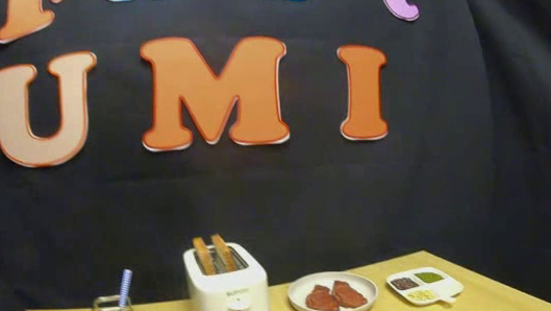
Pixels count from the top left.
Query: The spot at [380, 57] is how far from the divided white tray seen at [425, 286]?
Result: The straight-line distance between the divided white tray seen at [425, 286] and the spot at [380, 57] is 730 mm.
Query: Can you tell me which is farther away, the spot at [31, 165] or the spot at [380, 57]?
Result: For the spot at [31, 165] versus the spot at [380, 57], the deeper object is the spot at [380, 57].
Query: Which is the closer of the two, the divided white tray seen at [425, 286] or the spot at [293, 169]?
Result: Comparing how far the divided white tray seen at [425, 286] and the spot at [293, 169] are from the camera, the nearer is the divided white tray seen at [425, 286].
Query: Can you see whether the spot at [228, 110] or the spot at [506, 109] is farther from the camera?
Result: For the spot at [228, 110] versus the spot at [506, 109], the deeper object is the spot at [506, 109].
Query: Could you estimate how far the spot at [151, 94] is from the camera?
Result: In camera coordinates, the spot at [151, 94] has a depth of 727 mm.
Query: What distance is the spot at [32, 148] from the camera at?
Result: Looking through the camera, the spot at [32, 148] is about 634 mm away.
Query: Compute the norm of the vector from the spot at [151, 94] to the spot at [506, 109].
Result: The real-world distance between the spot at [151, 94] and the spot at [506, 109] is approximately 1198 mm.
